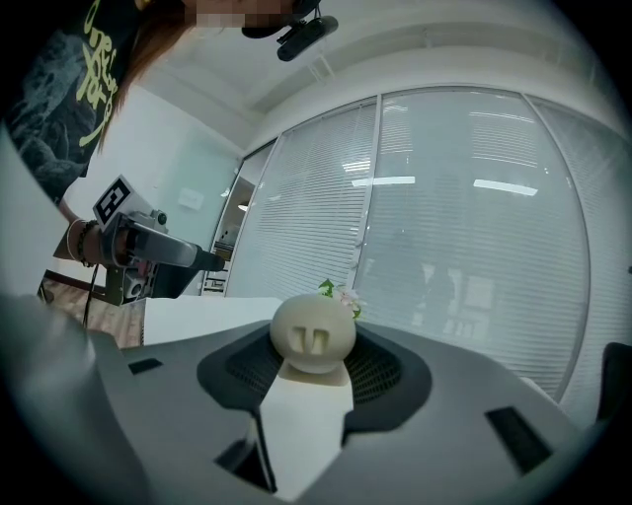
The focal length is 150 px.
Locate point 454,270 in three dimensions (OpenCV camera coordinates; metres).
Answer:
(0.480, 0.074, 0.408)

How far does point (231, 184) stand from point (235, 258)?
4.240ft

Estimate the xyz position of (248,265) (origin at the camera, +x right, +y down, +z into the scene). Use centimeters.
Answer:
(-52.2, 12.3, 106.2)

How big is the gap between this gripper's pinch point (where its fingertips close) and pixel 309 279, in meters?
0.64

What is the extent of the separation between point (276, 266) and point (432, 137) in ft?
3.69

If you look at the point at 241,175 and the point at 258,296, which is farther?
the point at 241,175

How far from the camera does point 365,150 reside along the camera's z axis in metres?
0.74

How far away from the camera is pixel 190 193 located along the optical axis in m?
1.43

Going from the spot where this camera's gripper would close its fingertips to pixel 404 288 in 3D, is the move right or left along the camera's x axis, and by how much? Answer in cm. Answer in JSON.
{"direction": "right", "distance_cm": 32.9}

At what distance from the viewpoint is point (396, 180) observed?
23.75 inches

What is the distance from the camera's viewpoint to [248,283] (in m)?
1.01

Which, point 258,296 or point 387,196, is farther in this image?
point 258,296

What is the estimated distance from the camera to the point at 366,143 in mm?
754

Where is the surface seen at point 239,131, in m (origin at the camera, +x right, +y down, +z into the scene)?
(-1.233, -1.874, 1.827)

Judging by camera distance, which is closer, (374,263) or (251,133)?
(374,263)

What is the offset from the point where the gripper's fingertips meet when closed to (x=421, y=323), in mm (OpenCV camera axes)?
(373, 207, 324)

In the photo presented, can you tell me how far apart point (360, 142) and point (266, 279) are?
1053 millimetres

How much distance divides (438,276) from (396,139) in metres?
0.73

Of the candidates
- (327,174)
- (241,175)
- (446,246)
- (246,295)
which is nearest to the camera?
(446,246)

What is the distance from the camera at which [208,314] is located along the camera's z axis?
380 mm

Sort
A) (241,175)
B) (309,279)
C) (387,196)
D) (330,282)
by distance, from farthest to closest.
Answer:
(241,175), (309,279), (387,196), (330,282)

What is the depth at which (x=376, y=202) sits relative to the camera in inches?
24.97

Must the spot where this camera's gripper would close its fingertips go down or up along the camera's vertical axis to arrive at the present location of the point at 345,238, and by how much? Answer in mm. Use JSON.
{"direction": "up", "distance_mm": 107}

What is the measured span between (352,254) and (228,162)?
2.19 metres

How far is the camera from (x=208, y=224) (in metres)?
1.68

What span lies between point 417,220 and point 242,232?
128.7cm

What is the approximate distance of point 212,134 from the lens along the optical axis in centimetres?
149.3
